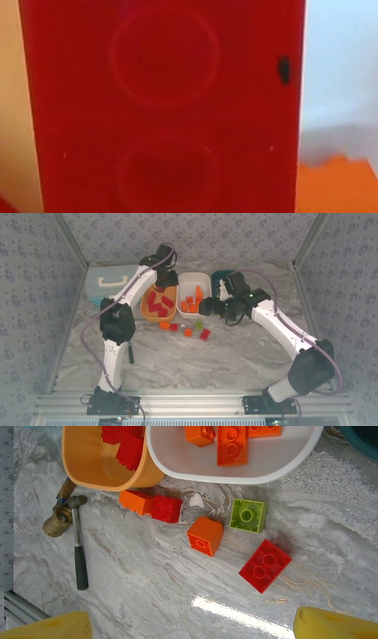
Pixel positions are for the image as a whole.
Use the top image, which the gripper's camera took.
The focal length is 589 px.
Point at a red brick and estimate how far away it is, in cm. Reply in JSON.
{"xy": [162, 129], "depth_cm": 6.9}
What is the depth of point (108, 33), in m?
0.07
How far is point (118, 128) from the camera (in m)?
0.07
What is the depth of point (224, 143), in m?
0.07
